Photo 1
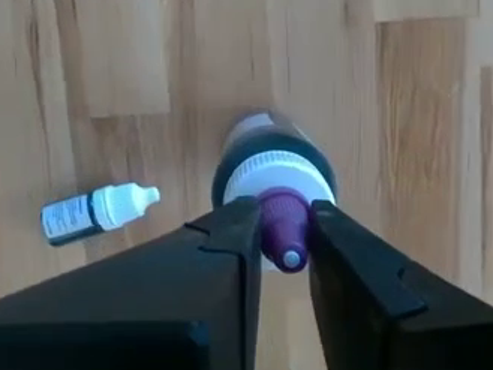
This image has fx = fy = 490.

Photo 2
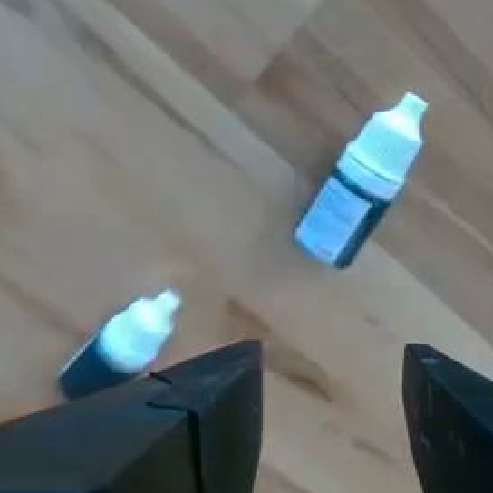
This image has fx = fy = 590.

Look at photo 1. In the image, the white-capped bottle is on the left.
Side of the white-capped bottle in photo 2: right.
